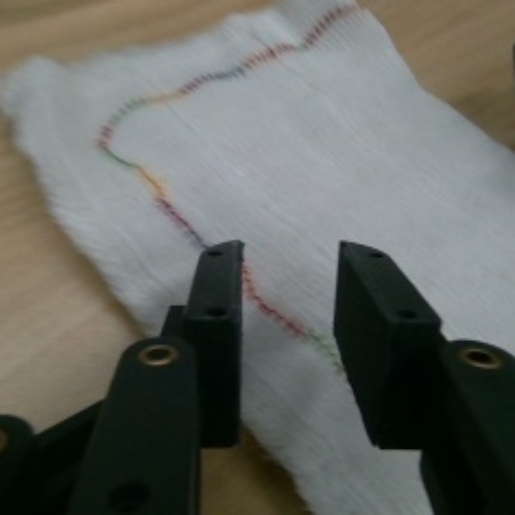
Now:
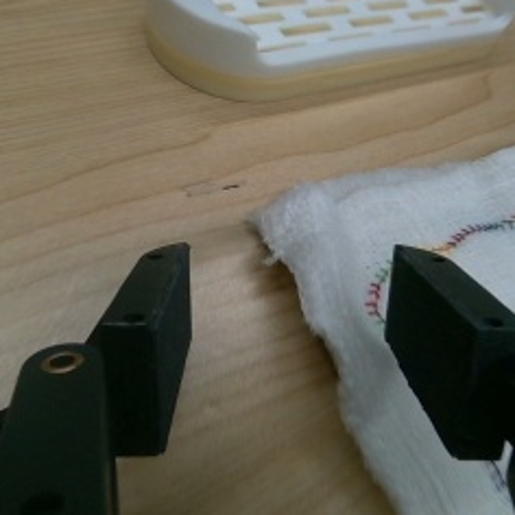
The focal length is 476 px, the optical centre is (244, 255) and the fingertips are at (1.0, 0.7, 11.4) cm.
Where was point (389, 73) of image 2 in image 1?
out of view
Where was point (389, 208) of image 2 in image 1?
[124, 70]
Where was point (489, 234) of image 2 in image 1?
[222, 81]
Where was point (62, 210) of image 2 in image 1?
out of view
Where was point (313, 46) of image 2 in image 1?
out of view
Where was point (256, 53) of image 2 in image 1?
out of view
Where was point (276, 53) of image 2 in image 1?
out of view
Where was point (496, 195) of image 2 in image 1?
[230, 51]
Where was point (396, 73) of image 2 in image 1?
out of view
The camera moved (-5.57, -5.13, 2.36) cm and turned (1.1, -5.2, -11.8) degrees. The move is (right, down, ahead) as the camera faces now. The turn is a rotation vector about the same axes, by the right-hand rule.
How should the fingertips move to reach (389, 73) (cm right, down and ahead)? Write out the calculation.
Match in image 1: out of view, so can't triangulate
Depth by eye: about 18.6 cm
Right of the camera = (x - centre x) * depth / focal length = (389 - 244) * 18.6 / 476 = 5.7 cm
Down from the camera = (y - centre y) * depth / focal length = (73 - 255) * 18.6 / 476 = -7.1 cm
From the fingertips = (right, down, depth) - fingertips = (5.7, -7.1, 18.6) - (1.0, 0.7, 11.4) = (4.7, -7.8, 7.2) cm
Would the fingertips close on that exact spot? no
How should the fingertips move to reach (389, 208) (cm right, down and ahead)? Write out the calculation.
Match in image 1: (124, 70)
Lens distortion: small
With the camera's turn undone = (124, 70) rotated by (-1.1, 5.2, 11.8) degrees = (208, 67)
Shift in x = 208 - 389 = -181 px
Pixels from centre = 208 - 244 = -36 px
Depth = (focal length * move right - pixels from centre * move ahead) / shift = (476 * (-5.57) - (-36) * 2.36) / (-181) = (-2651.32 - (-84.96)) / (-181) = -2566.36 / (-181) = 14.2 cm
Right of the camera = (x - centre x) * depth / focal length = (389 - 244) * 14.2 / 476 = 4.3 cm
Down from the camera = (y - centre y) * depth / focal length = (208 - 255) * 14.2 / 476 = -1.4 cm
From the fingertips = (right, down, depth) - fingertips = (4.3, -1.4, 14.2) - (1.0, 0.7, 11.4) = (3.3, -2.1, 2.8) cm
Would the fingertips close on that exact spot? no
